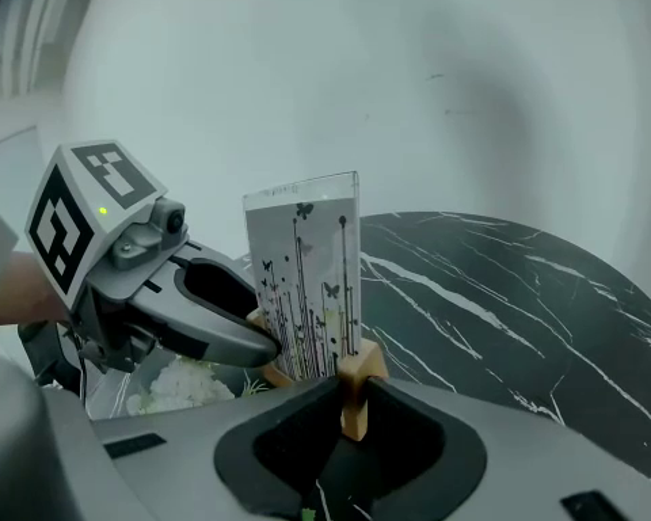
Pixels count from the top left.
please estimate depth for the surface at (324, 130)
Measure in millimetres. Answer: 446 millimetres.
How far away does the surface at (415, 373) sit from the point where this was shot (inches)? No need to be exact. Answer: 5 inches.
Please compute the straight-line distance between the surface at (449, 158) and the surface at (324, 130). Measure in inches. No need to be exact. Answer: 11 inches.
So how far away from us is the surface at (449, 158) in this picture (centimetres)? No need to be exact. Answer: 36 centimetres.
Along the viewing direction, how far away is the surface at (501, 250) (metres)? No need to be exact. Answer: 0.22 metres.
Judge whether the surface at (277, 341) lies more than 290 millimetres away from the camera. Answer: No.
